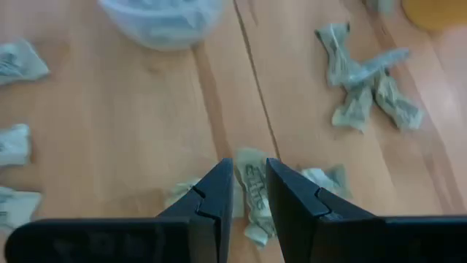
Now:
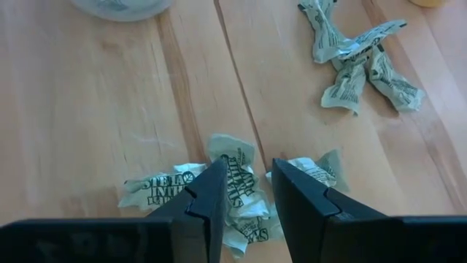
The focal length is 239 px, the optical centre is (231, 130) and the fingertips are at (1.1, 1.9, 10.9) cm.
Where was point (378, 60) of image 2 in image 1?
[384, 83]
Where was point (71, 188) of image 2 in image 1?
[127, 189]
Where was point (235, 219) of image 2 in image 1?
[258, 218]
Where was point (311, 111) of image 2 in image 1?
[323, 128]
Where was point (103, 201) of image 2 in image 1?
[152, 201]
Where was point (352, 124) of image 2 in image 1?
[358, 140]
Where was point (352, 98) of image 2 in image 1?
[359, 117]
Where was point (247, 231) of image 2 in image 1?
[267, 227]
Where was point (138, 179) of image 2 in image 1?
[180, 183]
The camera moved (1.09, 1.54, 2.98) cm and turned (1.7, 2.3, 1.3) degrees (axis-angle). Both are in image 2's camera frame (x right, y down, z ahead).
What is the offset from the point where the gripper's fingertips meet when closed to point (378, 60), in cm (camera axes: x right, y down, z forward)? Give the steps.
Match in image 1: (384, 83)
Lens distortion: small
Without the rotation = (384, 83) rotated by (-1.7, -2.3, -1.3) degrees = (369, 88)
Parallax in y = 88 − 60 = 28 px
Pixels from centre = 88 − 130 = -42 px
Depth = (focal length × move down − pixels from centre × move ahead) / parallax = (239 × 1.54 − (-42) × 2.98) / 28 = (368.06 − (-125.16)) / 28 = 493.22 / 28 = 17.6 cm
Right of the camera = (x − centre x) × depth / focal length = (378 − 231) × 17.6 / 239 = 10.8 cm
Down from the camera = (y − centre y) × depth / focal length = (60 − 130) × 17.6 / 239 = -5.2 cm
From the fingertips = (right, down, depth) − fingertips = (10.8, -5.2, 17.6) − (1.1, 1.9, 10.9) = (9.7, -7.1, 6.7) cm
Between the fingers? no
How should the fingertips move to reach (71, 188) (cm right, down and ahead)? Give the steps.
Match in image 1: (127, 189)
Lens distortion: small
Without the rotation = (127, 189) rotated by (-1.7, -2.3, -1.3) degrees = (116, 200)
Parallax in x = 116 − 71 = 45 px
Pixels from centre = 116 − 231 = -115 px
Depth = (focal length × move right − pixels from centre × move ahead) / parallax = (239 × 1.09 − (-115) × 2.98) / 45 = (260.51 − (-342.7)) / 45 = 603.21 / 45 = 13.4 cm
Right of the camera = (x − centre x) × depth / focal length = (71 − 231) × 13.4 / 239 = -9.0 cm
Down from the camera = (y − centre y) × depth / focal length = (188 − 130) × 13.4 / 239 = 3.3 cm
From the fingertips = (right, down, depth) − fingertips = (-9.0, 3.3, 13.4) − (1.1, 1.9, 10.9) = (-10.1, 1.4, 2.5) cm
Between the fingers? no
